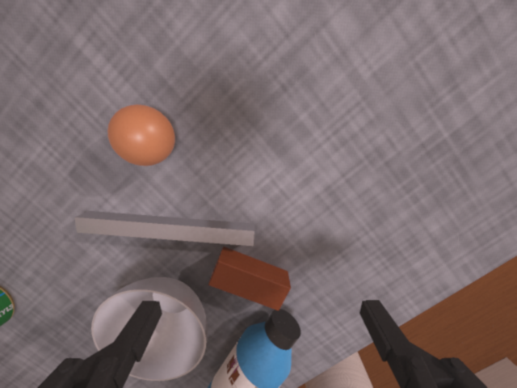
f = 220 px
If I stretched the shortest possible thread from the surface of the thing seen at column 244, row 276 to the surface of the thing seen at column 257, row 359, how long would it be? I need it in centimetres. 0.7
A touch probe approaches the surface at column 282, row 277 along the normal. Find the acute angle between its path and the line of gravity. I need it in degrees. 90
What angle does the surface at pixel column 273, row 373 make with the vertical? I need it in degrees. 60
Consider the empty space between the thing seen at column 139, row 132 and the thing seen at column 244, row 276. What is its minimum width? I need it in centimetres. 9.0
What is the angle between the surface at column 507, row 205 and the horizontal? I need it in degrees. 0
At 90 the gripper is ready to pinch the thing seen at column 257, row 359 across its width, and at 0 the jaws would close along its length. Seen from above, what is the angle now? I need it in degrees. 61
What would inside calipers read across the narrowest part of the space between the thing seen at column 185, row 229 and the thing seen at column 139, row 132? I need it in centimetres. 4.9
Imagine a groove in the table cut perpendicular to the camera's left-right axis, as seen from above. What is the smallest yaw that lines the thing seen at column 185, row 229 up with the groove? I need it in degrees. 90
